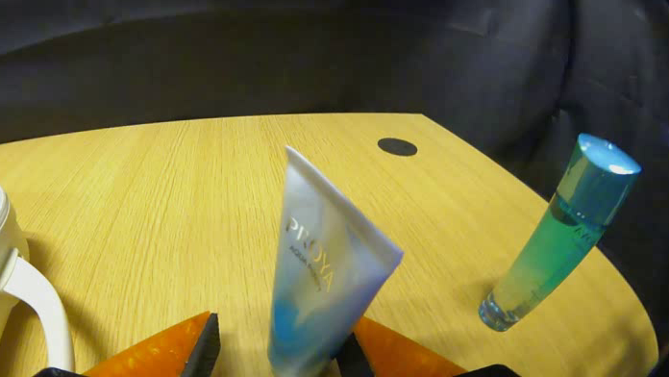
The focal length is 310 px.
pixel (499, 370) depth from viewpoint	3 inches.
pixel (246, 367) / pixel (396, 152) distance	12 inches.
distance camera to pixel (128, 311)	6 inches.
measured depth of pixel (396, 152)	15 inches.
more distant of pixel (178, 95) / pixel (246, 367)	Pixel (178, 95).
